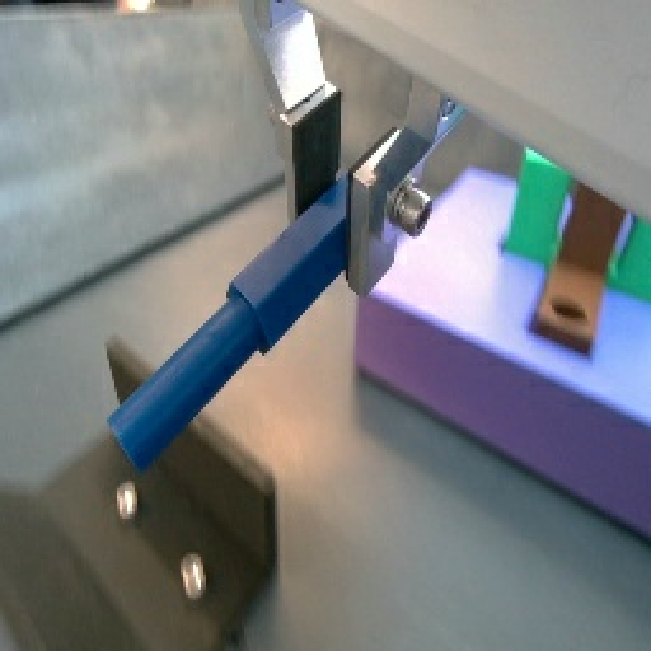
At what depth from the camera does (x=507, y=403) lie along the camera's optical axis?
8.76 inches

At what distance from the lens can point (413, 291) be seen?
254mm

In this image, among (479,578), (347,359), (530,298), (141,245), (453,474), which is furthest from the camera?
(141,245)

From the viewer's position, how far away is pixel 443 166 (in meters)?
0.497

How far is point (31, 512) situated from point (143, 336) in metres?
0.133

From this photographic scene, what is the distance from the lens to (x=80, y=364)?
0.283m

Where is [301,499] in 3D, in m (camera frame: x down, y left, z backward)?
(0.072, 0.009, -0.216)

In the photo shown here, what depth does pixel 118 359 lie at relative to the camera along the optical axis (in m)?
0.213

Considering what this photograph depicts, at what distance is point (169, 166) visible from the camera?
42.7cm

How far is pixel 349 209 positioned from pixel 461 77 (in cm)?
6.5

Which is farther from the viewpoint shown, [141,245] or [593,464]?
[141,245]

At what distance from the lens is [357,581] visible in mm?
188

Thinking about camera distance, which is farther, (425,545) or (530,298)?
(530,298)

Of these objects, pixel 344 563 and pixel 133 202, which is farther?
pixel 133 202

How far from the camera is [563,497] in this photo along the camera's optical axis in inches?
8.68

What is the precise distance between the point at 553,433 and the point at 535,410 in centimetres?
1.3

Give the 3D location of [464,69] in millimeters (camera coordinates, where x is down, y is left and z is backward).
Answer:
(-33, -25, -67)

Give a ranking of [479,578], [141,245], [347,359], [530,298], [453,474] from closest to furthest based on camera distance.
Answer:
[479,578] < [453,474] < [530,298] < [347,359] < [141,245]

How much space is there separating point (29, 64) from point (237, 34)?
0.271 meters

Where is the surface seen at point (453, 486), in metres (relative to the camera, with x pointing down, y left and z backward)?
(0.069, -0.077, -0.224)

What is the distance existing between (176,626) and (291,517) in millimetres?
65

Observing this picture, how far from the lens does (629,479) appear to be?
0.197 metres

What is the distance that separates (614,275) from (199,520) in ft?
0.910
